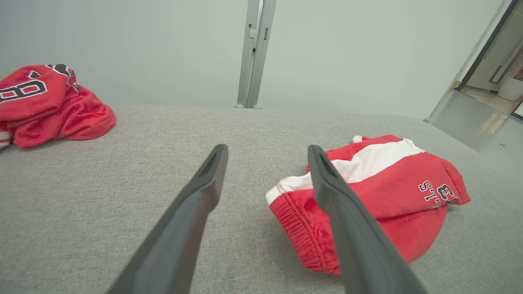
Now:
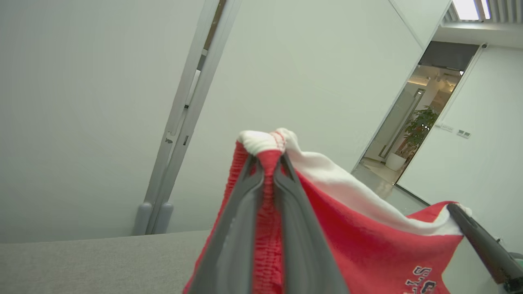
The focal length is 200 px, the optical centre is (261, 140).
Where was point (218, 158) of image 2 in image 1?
[299, 55]
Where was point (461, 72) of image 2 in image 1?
out of view
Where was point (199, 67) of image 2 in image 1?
out of view
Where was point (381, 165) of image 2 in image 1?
[492, 95]
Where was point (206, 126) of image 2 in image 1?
[285, 15]
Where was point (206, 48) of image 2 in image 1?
out of view
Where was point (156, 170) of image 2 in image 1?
[242, 70]
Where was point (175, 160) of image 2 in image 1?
[258, 58]
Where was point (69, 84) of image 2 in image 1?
out of view
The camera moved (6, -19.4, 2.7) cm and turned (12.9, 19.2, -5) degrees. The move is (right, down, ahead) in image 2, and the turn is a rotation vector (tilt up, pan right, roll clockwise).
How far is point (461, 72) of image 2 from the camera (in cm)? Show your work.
Match in image 1: out of view, so can't triangulate
Depth by eye ≈ 332.0 cm
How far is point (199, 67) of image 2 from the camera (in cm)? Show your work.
Match in image 1: out of view, so can't triangulate
Depth by eye ≈ 55.6 cm
